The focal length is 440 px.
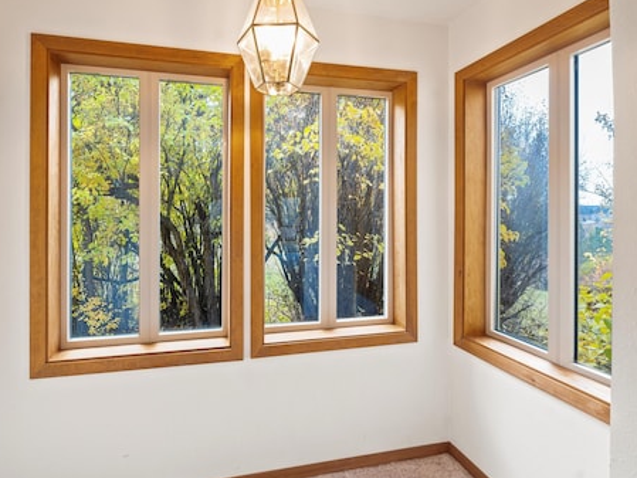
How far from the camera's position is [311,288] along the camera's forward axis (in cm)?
266

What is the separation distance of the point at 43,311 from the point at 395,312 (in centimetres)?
193

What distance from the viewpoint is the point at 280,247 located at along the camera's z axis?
2.56m

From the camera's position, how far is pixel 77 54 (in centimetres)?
201

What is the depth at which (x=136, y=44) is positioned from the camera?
2063mm

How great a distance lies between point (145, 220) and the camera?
2280 millimetres

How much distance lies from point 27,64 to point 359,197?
73.6 inches

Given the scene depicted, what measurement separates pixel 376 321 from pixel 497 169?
1.13m

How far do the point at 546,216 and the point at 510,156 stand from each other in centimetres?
42

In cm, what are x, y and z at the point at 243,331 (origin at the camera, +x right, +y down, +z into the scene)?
(-40, 48, 233)

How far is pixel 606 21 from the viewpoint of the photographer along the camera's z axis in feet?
5.82

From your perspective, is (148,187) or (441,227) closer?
(148,187)

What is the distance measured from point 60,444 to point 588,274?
2532 mm

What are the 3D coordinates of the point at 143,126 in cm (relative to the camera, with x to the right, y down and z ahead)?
(-93, -60, 226)

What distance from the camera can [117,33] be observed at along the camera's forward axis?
204cm

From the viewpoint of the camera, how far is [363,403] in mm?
2578

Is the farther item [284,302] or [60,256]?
[284,302]

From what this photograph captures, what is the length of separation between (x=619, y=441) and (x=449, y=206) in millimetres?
1628

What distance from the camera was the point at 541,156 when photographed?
225cm

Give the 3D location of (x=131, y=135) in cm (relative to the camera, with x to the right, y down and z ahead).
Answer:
(-100, -55, 226)
